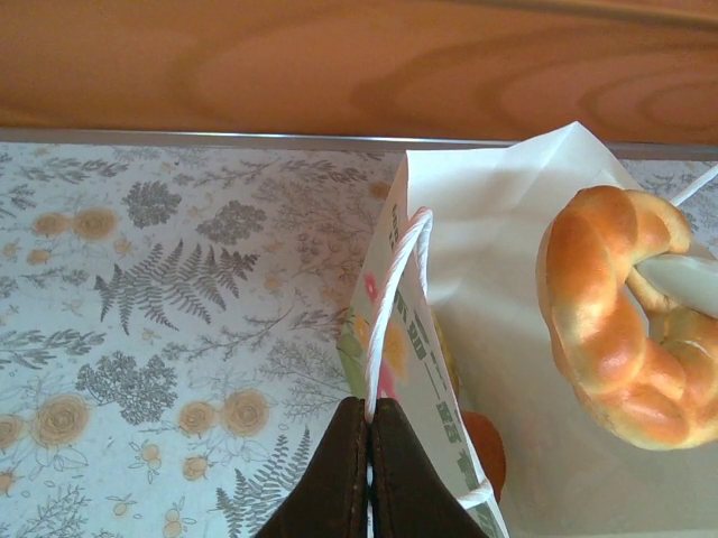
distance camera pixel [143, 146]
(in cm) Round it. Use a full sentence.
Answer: From the lens, pixel [143, 146] is about 51cm away.
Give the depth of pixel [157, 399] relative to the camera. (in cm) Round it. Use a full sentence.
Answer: Looking through the camera, pixel [157, 399] is about 37cm away.
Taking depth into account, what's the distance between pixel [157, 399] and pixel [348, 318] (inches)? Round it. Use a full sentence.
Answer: The straight-line distance between pixel [157, 399] and pixel [348, 318] is 7in.
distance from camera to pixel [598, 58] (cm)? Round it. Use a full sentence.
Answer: From where the picture was taken, pixel [598, 58] is about 57cm away.
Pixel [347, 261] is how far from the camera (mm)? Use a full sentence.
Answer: Pixel [347, 261] is at a depth of 482mm.
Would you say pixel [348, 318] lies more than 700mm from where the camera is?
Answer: Nope
